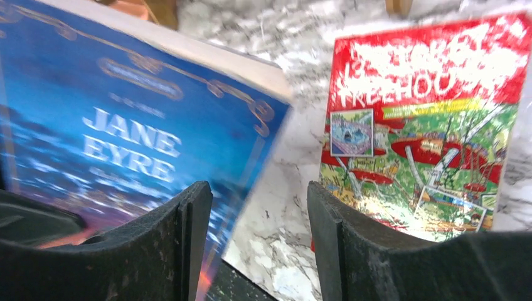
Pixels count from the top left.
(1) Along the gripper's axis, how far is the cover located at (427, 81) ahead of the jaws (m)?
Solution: 0.079 m
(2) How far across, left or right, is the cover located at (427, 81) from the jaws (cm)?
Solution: 11.8 cm right
